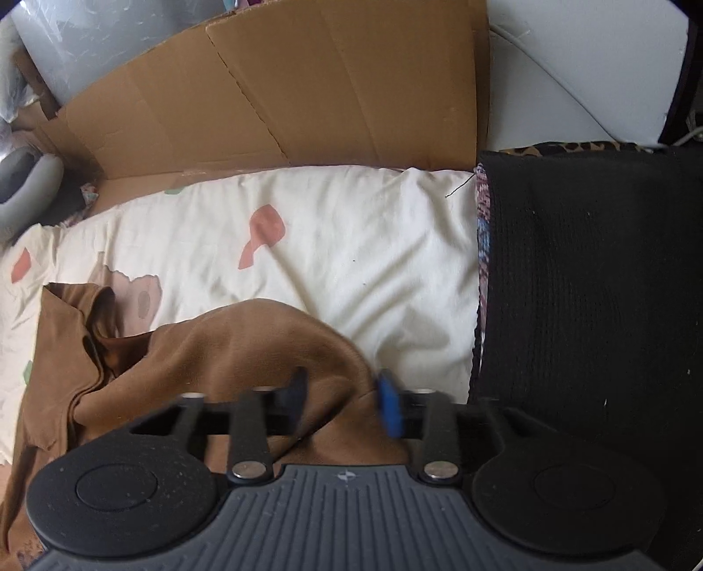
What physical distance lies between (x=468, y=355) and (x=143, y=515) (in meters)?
0.207

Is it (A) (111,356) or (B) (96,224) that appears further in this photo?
(B) (96,224)

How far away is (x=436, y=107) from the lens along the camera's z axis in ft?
0.796

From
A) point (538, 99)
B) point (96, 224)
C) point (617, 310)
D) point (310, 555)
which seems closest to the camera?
point (310, 555)

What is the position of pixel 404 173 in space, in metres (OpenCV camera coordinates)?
(0.055, -0.117, 0.290)

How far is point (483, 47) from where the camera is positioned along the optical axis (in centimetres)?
17.7

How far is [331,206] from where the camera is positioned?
0.983 feet

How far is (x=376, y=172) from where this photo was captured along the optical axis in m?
0.306

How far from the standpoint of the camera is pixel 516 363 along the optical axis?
0.371 ft

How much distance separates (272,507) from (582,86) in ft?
1.066

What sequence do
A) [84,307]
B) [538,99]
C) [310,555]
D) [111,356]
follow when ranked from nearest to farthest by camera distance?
[310,555] → [538,99] → [111,356] → [84,307]

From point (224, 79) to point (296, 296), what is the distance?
0.830 ft

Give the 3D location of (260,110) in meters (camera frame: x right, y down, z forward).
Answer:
(-0.093, -0.203, 0.304)

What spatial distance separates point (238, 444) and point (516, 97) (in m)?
0.310

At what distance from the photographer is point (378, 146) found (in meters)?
0.312

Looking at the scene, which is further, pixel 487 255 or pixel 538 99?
pixel 538 99

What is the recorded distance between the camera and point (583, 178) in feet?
0.449

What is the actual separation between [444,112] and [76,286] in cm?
48.0

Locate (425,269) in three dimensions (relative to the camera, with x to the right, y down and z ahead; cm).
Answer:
(6.0, -2.1, 24.1)

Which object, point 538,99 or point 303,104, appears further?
point 303,104

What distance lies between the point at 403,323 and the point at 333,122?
215mm

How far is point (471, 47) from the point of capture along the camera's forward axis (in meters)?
0.176

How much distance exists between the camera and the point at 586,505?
3.7cm
